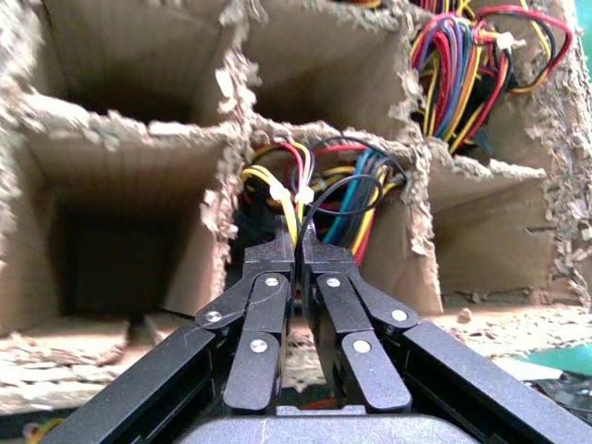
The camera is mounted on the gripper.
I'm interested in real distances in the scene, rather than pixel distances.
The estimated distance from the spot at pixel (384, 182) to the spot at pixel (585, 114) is 13.0 centimeters.
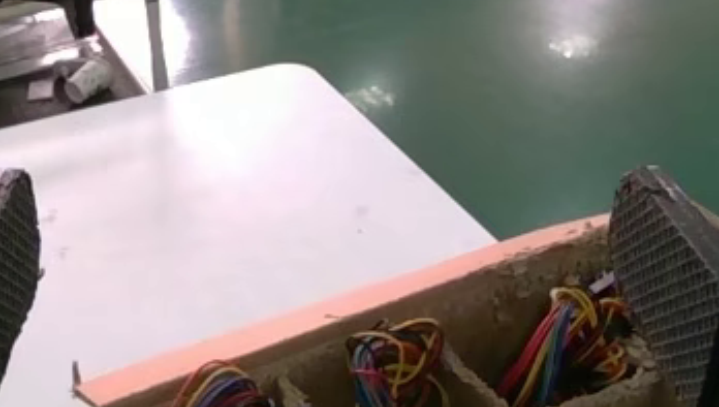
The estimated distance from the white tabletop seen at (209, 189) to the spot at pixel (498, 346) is 54.1 centimeters.
